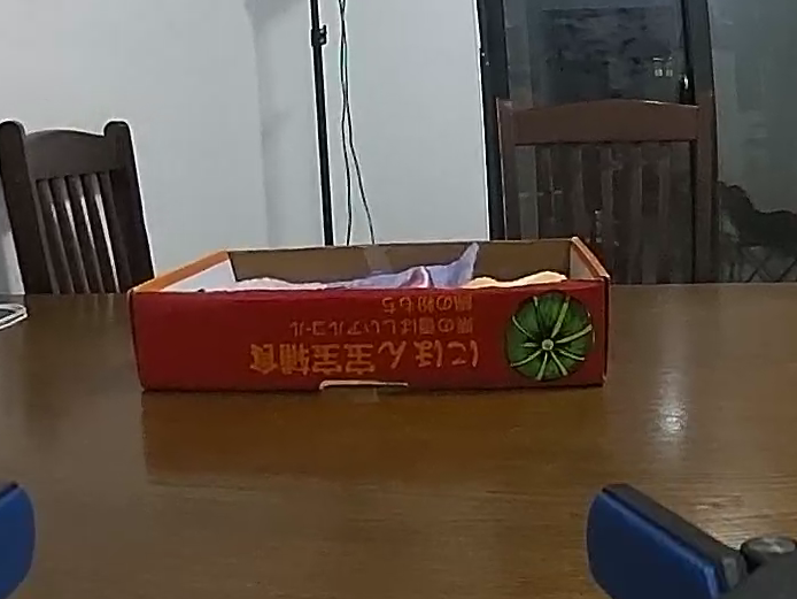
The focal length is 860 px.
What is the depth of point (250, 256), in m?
0.792
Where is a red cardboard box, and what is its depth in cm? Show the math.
Location: (505, 333)
Edges: (132, 326), (607, 311)
Size in the image = √((607 - 132)² + (326 - 311)²) = 475 px
Real size ≈ 31.8 cm
Depth = focal length · real size / size in the image = 860 · 31.8 / 475 = 57.6 cm
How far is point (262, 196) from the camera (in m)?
2.265
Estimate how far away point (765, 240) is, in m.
2.103
